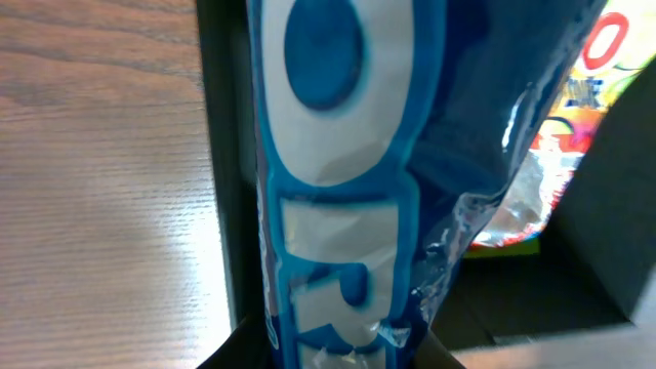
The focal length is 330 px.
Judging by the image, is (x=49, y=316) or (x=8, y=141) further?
(x=49, y=316)

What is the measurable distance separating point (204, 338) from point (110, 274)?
73 millimetres

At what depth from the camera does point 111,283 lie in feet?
0.631

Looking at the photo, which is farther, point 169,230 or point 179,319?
point 179,319

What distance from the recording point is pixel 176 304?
0.206 metres

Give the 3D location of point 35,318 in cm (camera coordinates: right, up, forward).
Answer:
(-17.3, -7.8, 19.3)

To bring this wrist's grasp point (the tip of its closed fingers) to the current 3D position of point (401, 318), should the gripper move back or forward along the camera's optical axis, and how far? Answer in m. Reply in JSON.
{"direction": "back", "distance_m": 0.038}

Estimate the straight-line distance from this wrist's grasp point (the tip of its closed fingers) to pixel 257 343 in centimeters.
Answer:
3.6

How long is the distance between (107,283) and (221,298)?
6.6 centimetres

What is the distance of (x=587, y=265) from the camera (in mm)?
182

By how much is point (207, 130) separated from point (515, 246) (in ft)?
0.640

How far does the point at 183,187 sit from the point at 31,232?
0.083 meters

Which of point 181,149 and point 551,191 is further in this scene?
point 181,149

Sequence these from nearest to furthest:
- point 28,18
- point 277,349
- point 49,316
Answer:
point 277,349 < point 28,18 < point 49,316

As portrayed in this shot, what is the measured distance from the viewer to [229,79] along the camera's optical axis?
160mm

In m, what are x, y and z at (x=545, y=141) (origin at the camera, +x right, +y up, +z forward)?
(0.089, 0.018, 0.137)

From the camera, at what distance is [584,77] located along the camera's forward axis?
137mm

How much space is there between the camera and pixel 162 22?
0.485 feet

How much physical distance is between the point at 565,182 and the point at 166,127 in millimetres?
189

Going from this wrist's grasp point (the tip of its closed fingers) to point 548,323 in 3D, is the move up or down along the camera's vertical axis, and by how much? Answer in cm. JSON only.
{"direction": "down", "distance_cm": 3.5}

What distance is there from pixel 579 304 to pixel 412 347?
0.547 feet

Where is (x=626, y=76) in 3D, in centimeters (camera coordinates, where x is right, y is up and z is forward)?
(12.8, 4.7, 14.3)

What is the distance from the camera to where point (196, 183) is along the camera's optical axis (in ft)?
0.587

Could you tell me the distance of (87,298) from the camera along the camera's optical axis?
193mm

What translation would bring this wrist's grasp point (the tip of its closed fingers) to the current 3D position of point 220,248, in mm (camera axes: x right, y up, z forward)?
(-64, -4, 100)

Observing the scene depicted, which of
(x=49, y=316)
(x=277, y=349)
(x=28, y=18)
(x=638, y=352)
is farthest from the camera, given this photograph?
(x=49, y=316)

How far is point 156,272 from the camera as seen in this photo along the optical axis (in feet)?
0.638
